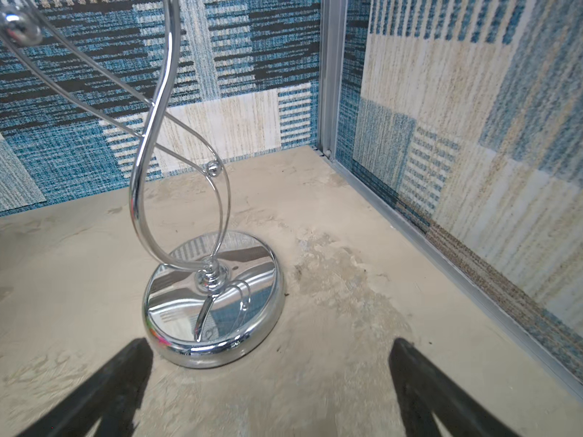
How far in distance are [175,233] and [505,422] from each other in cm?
37.1

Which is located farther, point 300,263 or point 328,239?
point 328,239

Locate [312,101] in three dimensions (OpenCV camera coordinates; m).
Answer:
(0.040, -0.226, 0.514)

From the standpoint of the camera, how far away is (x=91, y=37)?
0.337 m

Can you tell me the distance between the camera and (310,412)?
191 millimetres

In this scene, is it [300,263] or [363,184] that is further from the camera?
[363,184]

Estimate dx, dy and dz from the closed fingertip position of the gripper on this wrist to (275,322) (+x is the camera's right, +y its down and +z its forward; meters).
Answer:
(-0.008, 0.045, 0.146)

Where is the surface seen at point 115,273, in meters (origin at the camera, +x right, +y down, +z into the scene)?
(-0.220, 0.064, 0.287)

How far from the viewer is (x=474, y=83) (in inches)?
10.49

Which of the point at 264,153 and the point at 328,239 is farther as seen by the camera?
the point at 264,153

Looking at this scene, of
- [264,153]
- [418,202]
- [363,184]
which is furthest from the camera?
[264,153]

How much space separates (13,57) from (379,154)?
0.571 m

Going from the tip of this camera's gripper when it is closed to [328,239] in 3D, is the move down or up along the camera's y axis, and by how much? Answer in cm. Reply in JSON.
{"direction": "up", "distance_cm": 2.5}

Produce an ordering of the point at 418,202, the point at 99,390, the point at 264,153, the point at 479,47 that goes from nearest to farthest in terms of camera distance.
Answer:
1. the point at 99,390
2. the point at 479,47
3. the point at 418,202
4. the point at 264,153

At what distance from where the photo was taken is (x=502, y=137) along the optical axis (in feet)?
0.842

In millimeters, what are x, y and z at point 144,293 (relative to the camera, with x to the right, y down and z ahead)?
(-158, 75, 249)

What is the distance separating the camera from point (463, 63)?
27.1 centimetres

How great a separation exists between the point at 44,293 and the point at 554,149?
0.528 m

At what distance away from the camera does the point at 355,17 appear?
0.401 m

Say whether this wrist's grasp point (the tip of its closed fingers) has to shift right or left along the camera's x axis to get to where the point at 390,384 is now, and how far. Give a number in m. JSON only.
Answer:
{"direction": "right", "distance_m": 0.087}

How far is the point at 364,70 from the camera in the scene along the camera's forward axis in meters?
0.414

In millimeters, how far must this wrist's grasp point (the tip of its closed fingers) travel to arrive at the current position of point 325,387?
139

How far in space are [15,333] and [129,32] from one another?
399mm

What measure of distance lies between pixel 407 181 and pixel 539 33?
7.74 inches

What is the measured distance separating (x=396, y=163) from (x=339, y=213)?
12.5 cm

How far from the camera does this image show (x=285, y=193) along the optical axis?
1.320 ft

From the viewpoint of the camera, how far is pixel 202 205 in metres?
0.386
